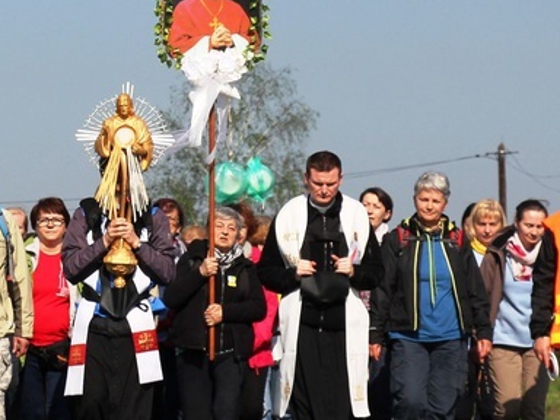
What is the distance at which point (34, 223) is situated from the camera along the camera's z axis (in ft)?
45.4

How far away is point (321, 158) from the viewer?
12525 mm

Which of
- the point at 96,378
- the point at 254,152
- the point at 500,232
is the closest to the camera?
the point at 96,378

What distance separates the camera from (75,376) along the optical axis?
40.3 ft

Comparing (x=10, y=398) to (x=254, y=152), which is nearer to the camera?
(x=10, y=398)

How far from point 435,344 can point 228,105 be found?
2.29 metres

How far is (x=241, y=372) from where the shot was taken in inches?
534

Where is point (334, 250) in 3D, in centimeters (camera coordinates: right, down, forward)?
(36, 26, 1261)

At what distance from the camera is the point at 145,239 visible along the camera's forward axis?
12448 mm

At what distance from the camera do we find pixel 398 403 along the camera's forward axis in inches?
530

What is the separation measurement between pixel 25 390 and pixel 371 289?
2.47 metres

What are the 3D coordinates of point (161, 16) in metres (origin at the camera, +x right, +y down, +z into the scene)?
(-0.88, -1.44, 14.35)

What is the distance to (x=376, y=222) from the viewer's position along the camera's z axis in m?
15.2

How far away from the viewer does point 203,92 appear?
13.9m

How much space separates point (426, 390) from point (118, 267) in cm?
261

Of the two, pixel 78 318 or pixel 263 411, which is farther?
pixel 263 411

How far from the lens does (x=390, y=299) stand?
13.6 meters

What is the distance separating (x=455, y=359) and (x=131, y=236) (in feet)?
8.82

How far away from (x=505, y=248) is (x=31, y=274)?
138 inches

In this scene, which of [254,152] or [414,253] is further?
[254,152]

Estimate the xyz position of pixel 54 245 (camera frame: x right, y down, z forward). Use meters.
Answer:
(-1.57, 0.25, 13.40)

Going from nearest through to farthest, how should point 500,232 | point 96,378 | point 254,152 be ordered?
point 96,378 → point 500,232 → point 254,152

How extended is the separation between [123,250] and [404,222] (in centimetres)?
252
